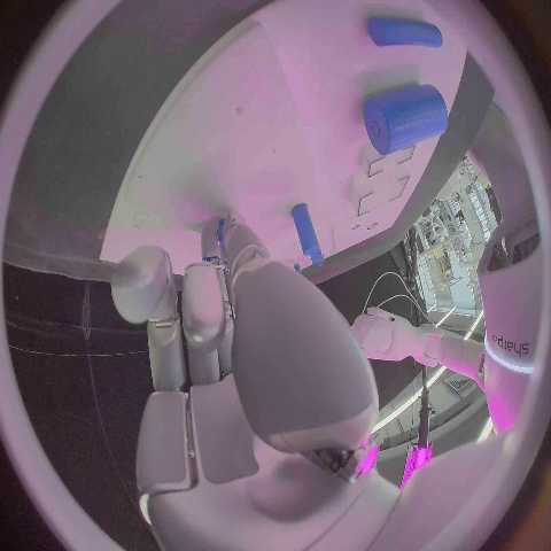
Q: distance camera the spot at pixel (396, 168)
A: 113 mm
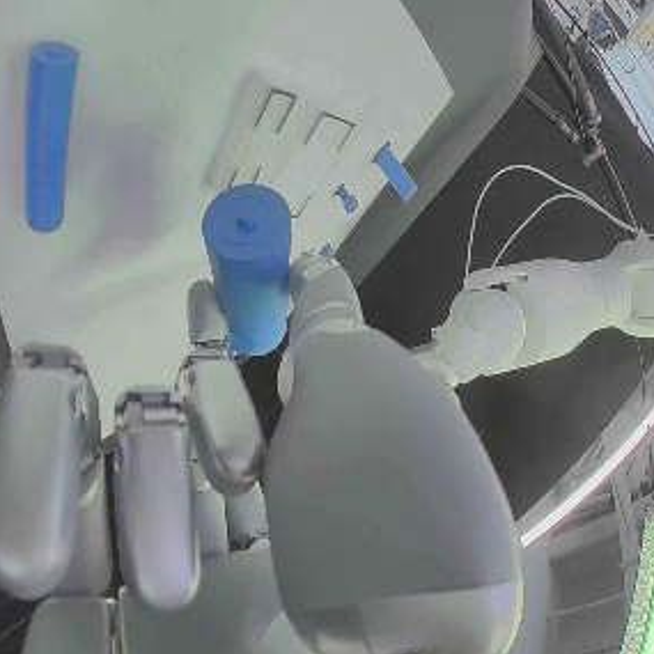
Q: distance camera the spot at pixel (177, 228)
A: 159 mm
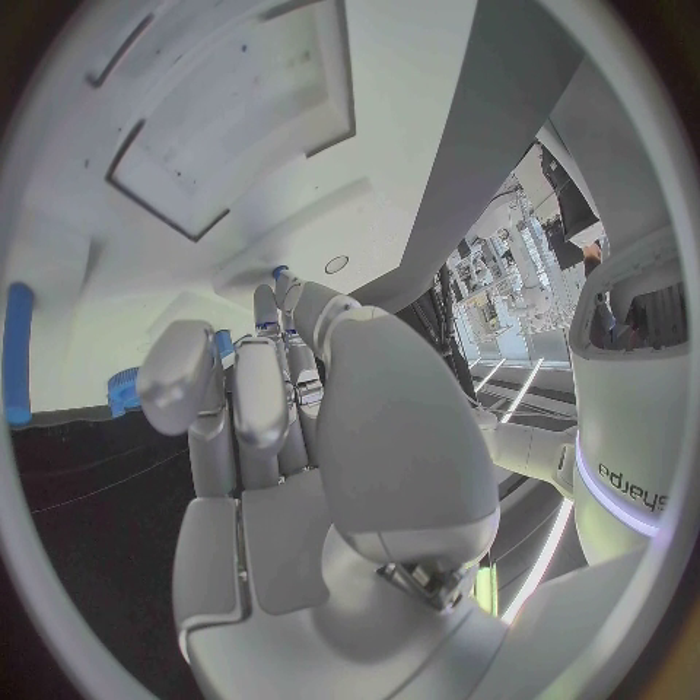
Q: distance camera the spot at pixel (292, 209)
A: 91 mm
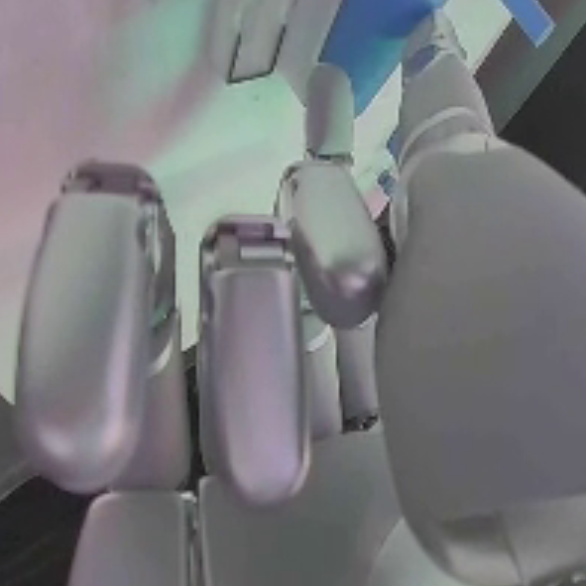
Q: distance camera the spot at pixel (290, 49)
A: 129 mm
